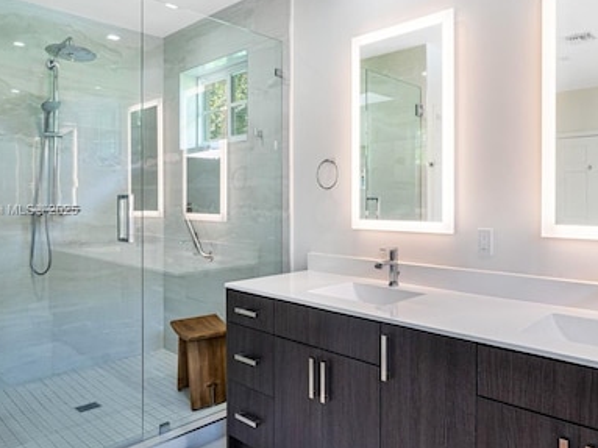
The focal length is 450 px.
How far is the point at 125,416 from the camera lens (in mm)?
2721

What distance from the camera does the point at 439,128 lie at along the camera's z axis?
2067 millimetres

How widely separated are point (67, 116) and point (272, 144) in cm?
125

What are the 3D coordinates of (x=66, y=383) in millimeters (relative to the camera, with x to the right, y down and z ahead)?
(-1392, 975, 3116)

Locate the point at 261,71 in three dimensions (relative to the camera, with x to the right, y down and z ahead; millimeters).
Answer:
(-224, -994, 2991)

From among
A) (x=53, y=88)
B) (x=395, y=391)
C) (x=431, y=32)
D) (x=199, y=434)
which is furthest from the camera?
(x=53, y=88)

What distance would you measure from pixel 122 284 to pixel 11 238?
0.69m

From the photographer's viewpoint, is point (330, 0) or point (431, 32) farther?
point (330, 0)

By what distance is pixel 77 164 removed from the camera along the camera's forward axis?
3.07m

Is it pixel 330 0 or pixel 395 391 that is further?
pixel 330 0

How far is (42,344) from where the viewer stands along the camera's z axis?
3.15 metres

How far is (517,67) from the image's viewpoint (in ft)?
5.72

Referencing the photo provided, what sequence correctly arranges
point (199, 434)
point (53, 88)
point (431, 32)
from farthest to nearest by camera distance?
point (53, 88) > point (199, 434) > point (431, 32)

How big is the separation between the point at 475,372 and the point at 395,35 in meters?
1.70

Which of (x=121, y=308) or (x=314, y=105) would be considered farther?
(x=121, y=308)

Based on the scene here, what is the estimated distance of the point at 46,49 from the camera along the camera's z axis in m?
2.94

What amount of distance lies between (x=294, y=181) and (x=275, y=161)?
21cm

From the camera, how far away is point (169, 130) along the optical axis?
321 centimetres

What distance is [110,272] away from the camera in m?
3.33

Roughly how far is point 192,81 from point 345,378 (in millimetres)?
2317

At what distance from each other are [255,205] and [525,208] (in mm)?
1791

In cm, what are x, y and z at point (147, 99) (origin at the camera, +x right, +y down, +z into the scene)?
(-97, -83, 320)

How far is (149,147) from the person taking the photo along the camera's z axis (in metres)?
3.19
